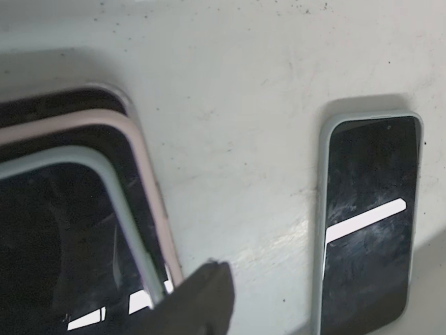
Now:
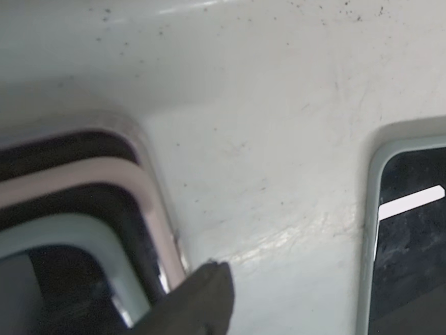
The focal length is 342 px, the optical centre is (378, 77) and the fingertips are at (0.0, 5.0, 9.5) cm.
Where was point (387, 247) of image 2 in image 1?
[337, 204]
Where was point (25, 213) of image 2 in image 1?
[41, 143]
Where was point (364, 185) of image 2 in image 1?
[316, 151]
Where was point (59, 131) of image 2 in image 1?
[64, 88]
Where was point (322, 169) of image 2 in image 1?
[279, 136]
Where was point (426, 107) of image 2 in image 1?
[366, 87]
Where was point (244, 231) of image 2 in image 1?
[213, 187]
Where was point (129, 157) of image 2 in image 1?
[121, 111]
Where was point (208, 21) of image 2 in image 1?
[184, 8]
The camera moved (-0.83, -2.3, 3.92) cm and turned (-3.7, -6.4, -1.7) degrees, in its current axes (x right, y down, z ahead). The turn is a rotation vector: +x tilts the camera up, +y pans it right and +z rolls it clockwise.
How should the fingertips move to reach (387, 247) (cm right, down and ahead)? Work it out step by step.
In image 1: (337, 204)
Lens distortion: small
With the camera's turn undone = (337, 204) rotated by (3.7, 6.4, 1.7) degrees = (373, 178)
Disparity in y = 178 - 247 = -69 px
Pixels from centre = 178 - 77 = 101 px
Depth = (focal length × move down - pixels from centre × move ahead) / disparity = (342 × (-2.3) - 101 × 3.92) / (-69) = (-786.6 - 395.92) / (-69) = -1182.52 / (-69) = 17.1 cm
Right of the camera ≈ 0.4 cm
Down from the camera ≈ 7.9 cm
From the fingertips = (right, down, depth) - fingertips = (0.4, 7.9, 17.1) - (0.0, 5.0, 9.5) = (0.4, 2.9, 7.6) cm
Between the fingers? no
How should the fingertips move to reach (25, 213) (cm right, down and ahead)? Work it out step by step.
In image 1: (41, 143)
Lens distortion: small
With the camera's turn undone = (41, 143) rotated by (3.7, 6.4, 1.7) degrees = (110, 107)
Disparity in y = 107 - 213 = -106 px
Pixels from centre = 107 - 77 = 30 px
Depth = (focal length × move down - pixels from centre × move ahead) / disparity = (342 × (-2.3) - 30 × 3.92) / (-106) = (-786.6 - 117.6) / (-106) = -904.2 / (-106) = 8.5 cm
Right of the camera ≈ -8.9 cm
Down from the camera ≈ 3.2 cm
From the fingertips = (right, down, depth) - fingertips = (-8.9, 3.2, 8.5) - (0.0, 5.0, 9.5) = (-8.9, -1.8, -1.0) cm
Between the fingers? no
